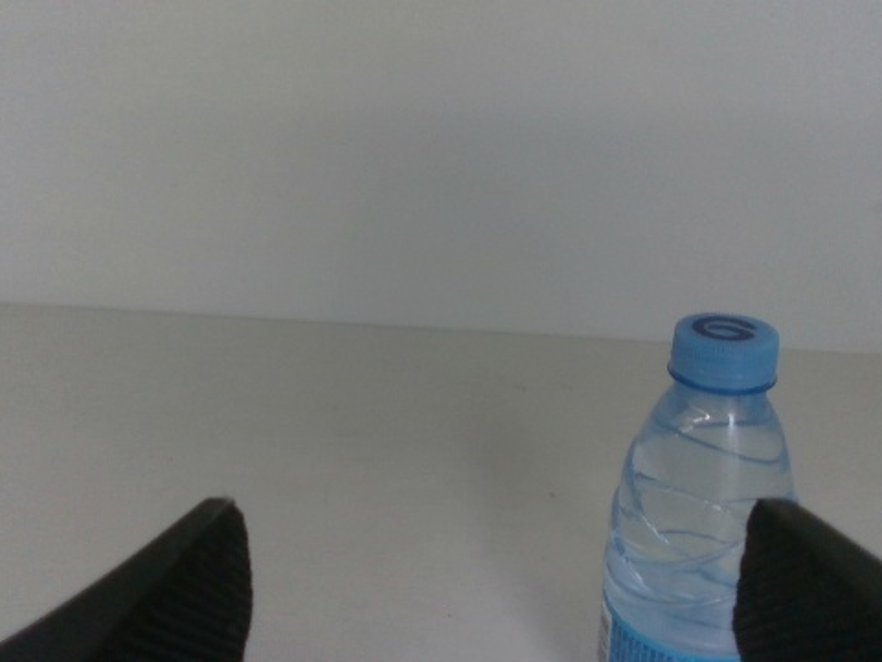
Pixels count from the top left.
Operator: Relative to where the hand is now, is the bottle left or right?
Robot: right
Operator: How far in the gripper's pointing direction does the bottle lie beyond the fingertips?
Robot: 120 mm
